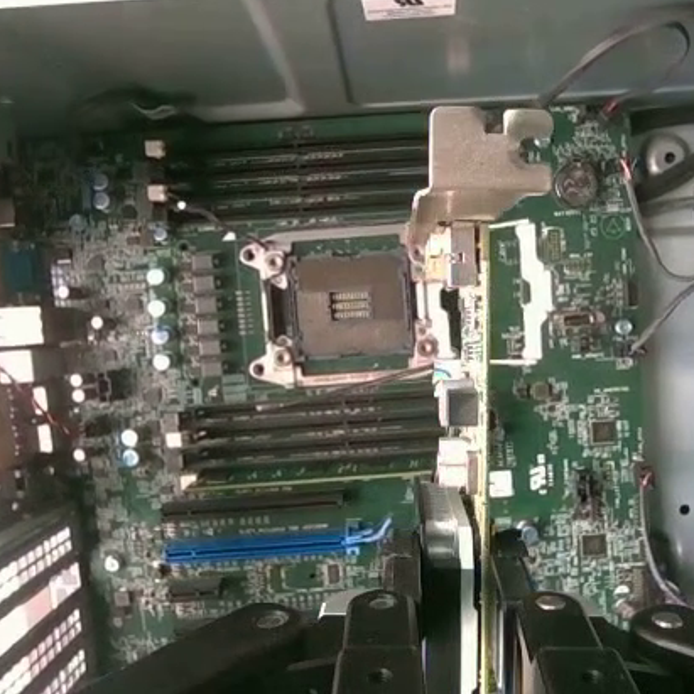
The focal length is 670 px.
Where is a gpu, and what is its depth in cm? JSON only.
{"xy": [458, 551], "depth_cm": 13.7}
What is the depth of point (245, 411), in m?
0.327
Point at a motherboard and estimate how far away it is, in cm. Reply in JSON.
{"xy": [590, 431], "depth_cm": 33.5}
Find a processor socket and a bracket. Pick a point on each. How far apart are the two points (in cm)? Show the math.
Processor socket: at (340, 299), depth ≈ 32.5 cm
Bracket: at (480, 169), depth ≈ 13.2 cm
Gap across the image ≈ 5.1 cm
Depth gap = 32.5 - 13.2 = 19.3 cm
Total distance = √(gap across the image² + depth gap²) = √(5.1² + 19.3²) = 20.0 cm
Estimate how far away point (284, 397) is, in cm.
32.8
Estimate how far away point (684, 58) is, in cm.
27.1
